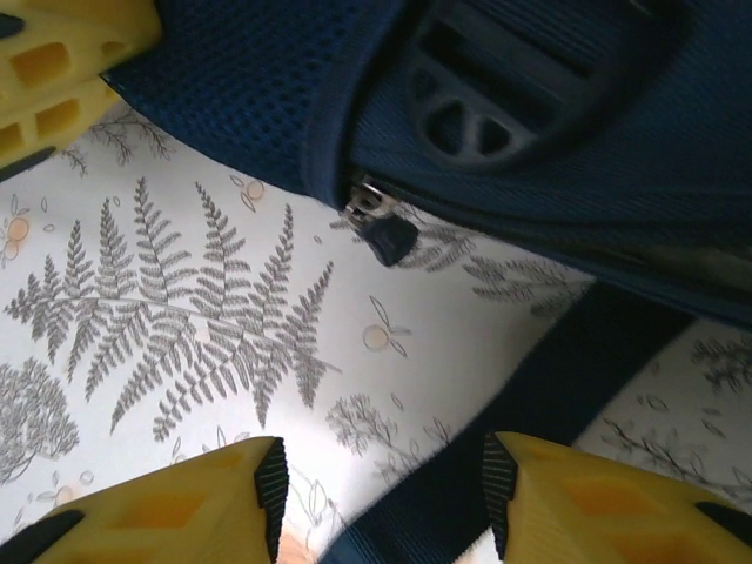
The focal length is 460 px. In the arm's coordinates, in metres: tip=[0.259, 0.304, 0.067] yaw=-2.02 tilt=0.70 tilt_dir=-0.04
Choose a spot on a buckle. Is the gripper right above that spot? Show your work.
Buckle: pixel (497, 100)
Spot straight below the gripper: (436, 426)
Offset right in the picture: about 0.029 m
Offset up in the picture: about 0.057 m
Picture right, in the arm's axes = (cos(yaw), sin(yaw)) = (cos(-2.02), sin(-2.02)) = (-0.434, -0.901)
Picture up, in the arm's axes = (-sin(yaw), cos(yaw)) = (0.901, -0.434)
Move = offset right * picture right + offset up * picture up = 0.029 * (-0.434, -0.901) + 0.057 * (0.901, -0.434) = (0.039, -0.051) m
Target = tip + move = (0.259, 0.304) + (0.039, -0.051) = (0.298, 0.253) m
Distance to move = sqrt(0.039^2 + (-0.051)^2) = 0.064 m
Lined up (within 0.02 m)? 0.064 >= 0.02, so no
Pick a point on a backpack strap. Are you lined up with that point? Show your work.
Backpack strap: pixel (429, 519)
Spot straight below the gripper: (436, 426)
Offset right in the picture: about -0.001 m
Offset up in the picture: about -0.025 m
Picture right, in the arm's axes = (cos(yaw), sin(yaw)) = (cos(-2.02), sin(-2.02)) = (-0.434, -0.901)
Picture up, in the arm's axes = (-sin(yaw), cos(yaw)) = (0.901, -0.434)
Move = offset right * picture right + offset up * picture up = -0.001 * (-0.434, -0.901) + (-0.025) * (0.901, -0.434) = (-0.022, 0.012) m
Target = tip + move = (0.259, 0.304) + (-0.022, 0.012) = (0.237, 0.316) m
Distance to move = sqrt((-0.022)^2 + 0.012^2) = 0.025 m
Lined up (within 0.02 m)? 0.025 >= 0.02, so no
